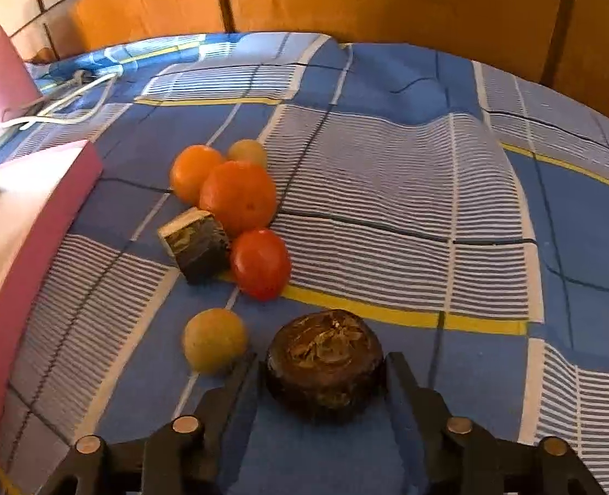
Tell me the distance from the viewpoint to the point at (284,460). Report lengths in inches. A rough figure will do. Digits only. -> 4
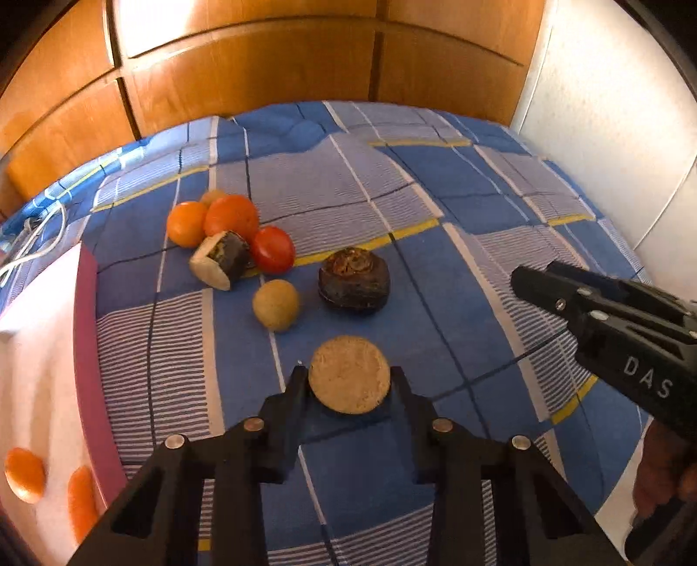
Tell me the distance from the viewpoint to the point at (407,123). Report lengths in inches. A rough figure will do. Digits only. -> 12
